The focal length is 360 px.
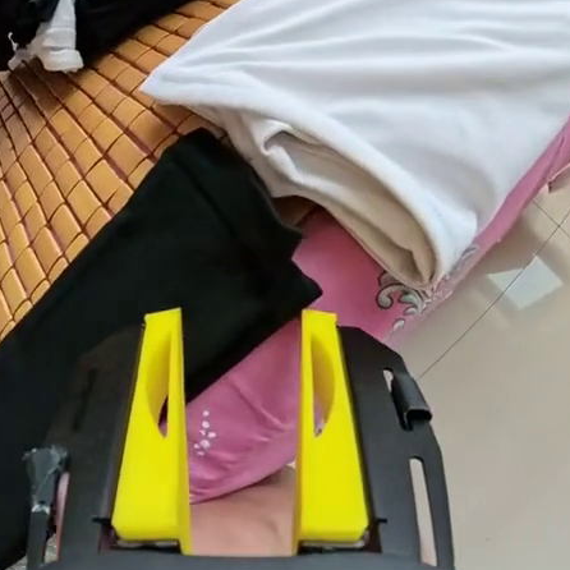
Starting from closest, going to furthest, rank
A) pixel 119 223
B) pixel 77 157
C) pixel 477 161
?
pixel 477 161 < pixel 119 223 < pixel 77 157

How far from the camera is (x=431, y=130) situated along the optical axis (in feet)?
0.561

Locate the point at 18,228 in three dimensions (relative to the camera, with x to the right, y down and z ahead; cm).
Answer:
(-23.5, -5.5, 26.4)

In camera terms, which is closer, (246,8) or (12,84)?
(246,8)

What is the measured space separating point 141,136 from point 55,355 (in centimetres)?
17.0

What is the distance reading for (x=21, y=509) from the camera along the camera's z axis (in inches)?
7.54

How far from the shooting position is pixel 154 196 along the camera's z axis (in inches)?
8.46

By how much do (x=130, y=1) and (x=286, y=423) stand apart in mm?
383

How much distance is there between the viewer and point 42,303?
0.736ft

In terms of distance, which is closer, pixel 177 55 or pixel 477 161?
pixel 477 161

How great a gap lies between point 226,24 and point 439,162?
6.86 inches

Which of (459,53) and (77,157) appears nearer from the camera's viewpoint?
(459,53)

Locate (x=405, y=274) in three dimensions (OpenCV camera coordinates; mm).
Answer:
(59, -6, 173)

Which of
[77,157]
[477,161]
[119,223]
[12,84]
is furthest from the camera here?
[12,84]

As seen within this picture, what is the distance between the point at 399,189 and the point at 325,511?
0.437 ft

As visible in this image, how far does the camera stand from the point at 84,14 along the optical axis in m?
0.247

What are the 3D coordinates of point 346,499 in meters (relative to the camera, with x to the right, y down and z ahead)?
(0.013, 0.041, 0.062)

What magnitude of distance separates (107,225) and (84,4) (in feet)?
0.752

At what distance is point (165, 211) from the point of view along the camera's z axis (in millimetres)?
211

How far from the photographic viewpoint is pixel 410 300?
0.676ft

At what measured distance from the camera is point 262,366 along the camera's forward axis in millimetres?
190

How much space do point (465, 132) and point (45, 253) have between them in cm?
29.7

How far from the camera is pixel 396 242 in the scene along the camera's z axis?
164mm
